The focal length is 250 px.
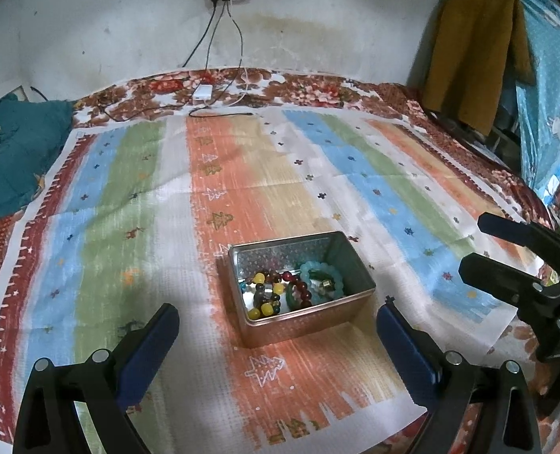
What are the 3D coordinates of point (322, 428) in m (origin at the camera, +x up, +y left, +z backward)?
(-0.169, -0.036, -0.152)

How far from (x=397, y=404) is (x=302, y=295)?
168 millimetres

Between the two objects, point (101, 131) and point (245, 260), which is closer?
point (245, 260)

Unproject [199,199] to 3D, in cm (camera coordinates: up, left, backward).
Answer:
(4.8, 13.8, -40.1)

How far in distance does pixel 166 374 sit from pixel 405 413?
243 millimetres

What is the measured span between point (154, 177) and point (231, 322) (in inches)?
12.86

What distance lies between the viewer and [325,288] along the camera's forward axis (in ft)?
0.986

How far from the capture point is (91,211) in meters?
0.342

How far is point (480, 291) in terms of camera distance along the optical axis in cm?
32.0

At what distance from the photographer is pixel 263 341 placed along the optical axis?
0.768 feet

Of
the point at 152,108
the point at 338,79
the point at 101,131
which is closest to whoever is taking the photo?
the point at 101,131

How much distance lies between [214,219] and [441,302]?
1.235 ft

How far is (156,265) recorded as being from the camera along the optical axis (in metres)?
0.294

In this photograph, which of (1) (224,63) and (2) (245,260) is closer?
(2) (245,260)

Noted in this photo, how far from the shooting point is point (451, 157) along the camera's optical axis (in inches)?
31.36

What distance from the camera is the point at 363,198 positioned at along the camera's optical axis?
1.514 feet

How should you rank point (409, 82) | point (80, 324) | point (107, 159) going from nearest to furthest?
point (80, 324) < point (107, 159) < point (409, 82)

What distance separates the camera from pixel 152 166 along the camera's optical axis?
45.7cm

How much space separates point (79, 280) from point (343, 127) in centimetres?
81.1

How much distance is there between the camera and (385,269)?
1.110 feet

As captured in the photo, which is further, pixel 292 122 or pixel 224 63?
pixel 224 63

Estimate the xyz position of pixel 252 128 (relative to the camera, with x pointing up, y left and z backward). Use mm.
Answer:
(271, 74, -634)

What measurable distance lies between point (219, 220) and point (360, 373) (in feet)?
0.953
